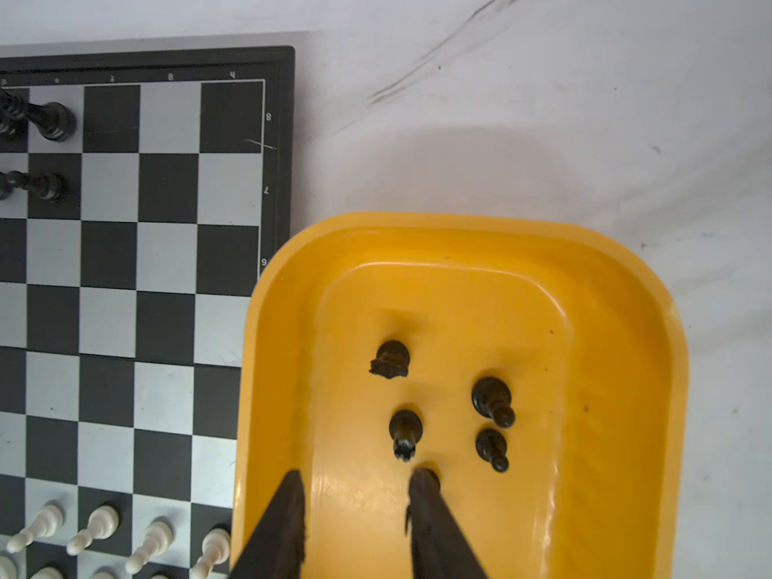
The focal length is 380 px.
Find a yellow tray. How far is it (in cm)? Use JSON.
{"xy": [527, 301], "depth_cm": 19.8}
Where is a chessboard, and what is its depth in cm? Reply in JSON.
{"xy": [32, 353], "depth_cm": 22.4}
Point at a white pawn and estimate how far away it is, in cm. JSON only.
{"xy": [104, 518], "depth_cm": 21.3}
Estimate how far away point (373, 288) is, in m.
0.208
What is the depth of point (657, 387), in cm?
13.8
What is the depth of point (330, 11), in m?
0.213
